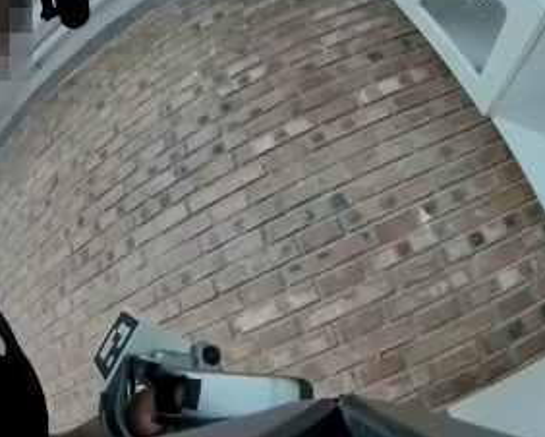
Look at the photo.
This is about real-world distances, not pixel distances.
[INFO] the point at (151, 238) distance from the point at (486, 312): 90.5 cm
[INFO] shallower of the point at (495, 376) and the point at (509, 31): the point at (509, 31)
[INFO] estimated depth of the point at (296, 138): 76.7 cm
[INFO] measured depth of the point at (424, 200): 62.6 cm
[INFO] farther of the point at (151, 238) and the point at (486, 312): the point at (151, 238)
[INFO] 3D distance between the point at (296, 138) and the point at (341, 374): 60.2 cm
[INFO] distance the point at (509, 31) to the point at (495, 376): 70.2 cm
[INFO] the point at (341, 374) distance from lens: 60.2 cm
